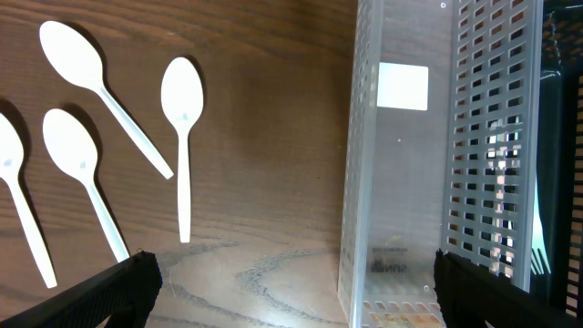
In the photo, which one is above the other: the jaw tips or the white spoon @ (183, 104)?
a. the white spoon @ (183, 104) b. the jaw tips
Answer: a
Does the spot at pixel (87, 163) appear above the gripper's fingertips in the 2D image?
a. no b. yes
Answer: b
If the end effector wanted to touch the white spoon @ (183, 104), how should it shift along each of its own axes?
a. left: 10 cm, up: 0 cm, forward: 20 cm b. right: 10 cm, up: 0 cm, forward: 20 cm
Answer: a
